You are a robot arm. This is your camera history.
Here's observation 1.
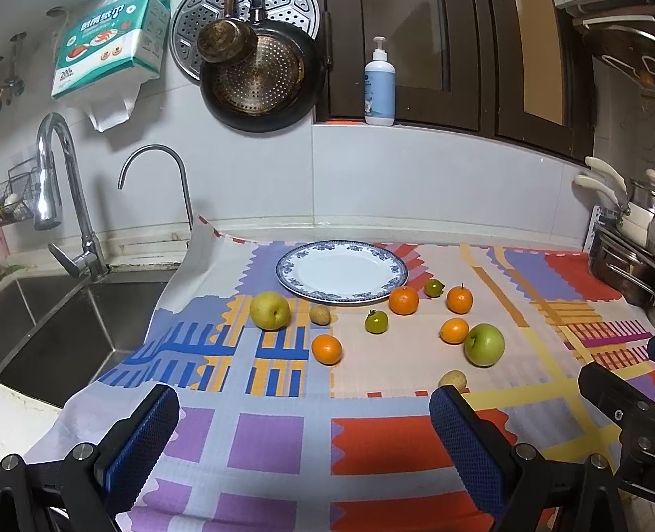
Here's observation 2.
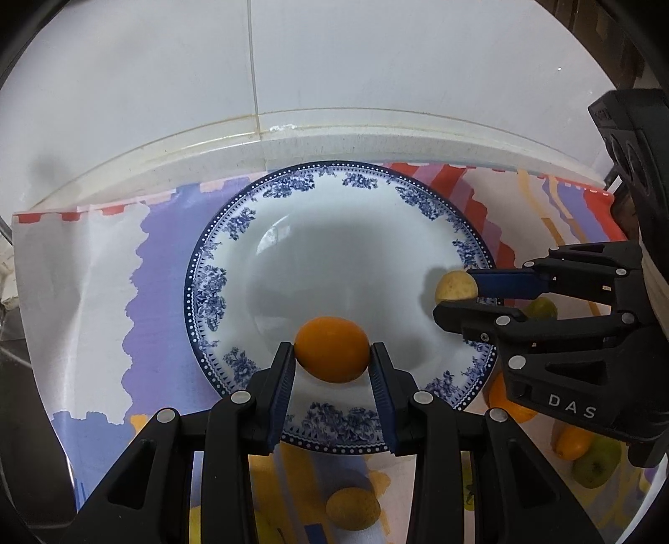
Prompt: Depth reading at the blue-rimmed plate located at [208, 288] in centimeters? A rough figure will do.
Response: Approximately 15 centimetres.

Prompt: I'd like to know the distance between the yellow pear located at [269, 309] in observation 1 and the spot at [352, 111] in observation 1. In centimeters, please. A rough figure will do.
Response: Approximately 44 centimetres.

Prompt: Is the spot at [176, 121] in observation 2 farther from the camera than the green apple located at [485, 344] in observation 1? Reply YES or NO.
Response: NO.

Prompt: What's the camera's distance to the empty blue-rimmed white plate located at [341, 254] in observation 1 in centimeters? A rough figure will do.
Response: Approximately 57 centimetres.

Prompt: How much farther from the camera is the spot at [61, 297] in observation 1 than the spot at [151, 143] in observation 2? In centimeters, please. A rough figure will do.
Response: 32 centimetres.

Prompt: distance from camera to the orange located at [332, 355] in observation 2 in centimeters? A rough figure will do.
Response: Approximately 10 centimetres.

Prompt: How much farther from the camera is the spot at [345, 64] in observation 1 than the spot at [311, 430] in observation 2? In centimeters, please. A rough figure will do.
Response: 41 centimetres.

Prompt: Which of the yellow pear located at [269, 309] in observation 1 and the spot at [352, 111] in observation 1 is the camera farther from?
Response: The spot at [352, 111] in observation 1.

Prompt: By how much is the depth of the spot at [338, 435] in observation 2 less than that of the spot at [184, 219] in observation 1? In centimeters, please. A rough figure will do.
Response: 49 centimetres.

